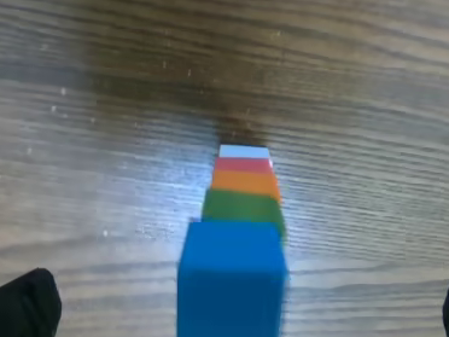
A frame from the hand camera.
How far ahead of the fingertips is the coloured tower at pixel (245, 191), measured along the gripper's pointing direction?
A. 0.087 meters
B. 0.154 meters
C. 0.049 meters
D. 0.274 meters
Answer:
C
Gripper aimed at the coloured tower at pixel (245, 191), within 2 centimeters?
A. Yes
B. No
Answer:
A
